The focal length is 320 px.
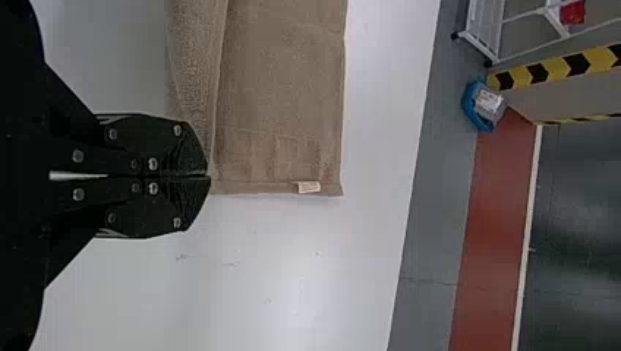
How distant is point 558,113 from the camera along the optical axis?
2.29m

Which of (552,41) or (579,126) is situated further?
(579,126)

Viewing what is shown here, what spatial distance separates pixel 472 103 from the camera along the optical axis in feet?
6.42

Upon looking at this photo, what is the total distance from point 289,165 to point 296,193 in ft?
0.11

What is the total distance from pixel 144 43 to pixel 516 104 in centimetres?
259.4

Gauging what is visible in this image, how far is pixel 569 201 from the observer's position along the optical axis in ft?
9.92

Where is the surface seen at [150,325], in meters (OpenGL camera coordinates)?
(-0.155, -0.142, -0.296)

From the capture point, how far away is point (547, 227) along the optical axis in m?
2.73

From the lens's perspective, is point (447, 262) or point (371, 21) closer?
point (371, 21)

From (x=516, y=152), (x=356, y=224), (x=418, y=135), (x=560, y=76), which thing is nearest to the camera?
(x=356, y=224)

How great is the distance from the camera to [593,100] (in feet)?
6.63

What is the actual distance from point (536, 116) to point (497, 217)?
0.87 meters

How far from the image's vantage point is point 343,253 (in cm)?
42.5

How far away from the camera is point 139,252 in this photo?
0.957 ft

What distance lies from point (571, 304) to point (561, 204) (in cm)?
103.3

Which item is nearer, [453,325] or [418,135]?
[418,135]

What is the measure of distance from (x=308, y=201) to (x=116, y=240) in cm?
20.5

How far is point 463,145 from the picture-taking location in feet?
6.57

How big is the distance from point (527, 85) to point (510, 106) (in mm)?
363

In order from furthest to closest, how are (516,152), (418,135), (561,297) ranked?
(561,297)
(516,152)
(418,135)

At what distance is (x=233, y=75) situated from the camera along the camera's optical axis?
336 millimetres

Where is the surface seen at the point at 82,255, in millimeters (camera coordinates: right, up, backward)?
(-198, -69, -268)

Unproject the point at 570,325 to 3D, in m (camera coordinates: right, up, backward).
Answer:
(2.461, -1.462, -3.043)
